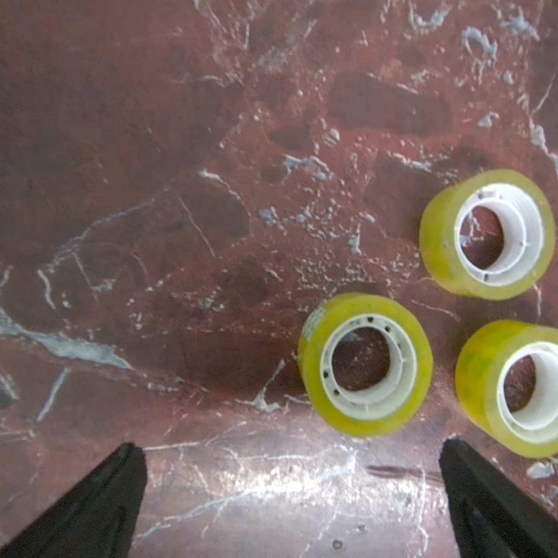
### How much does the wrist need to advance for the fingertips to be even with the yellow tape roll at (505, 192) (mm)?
That'd be 58 millimetres.

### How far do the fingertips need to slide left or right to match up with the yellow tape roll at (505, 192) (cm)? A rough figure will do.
Best guess: 8 centimetres to the right.

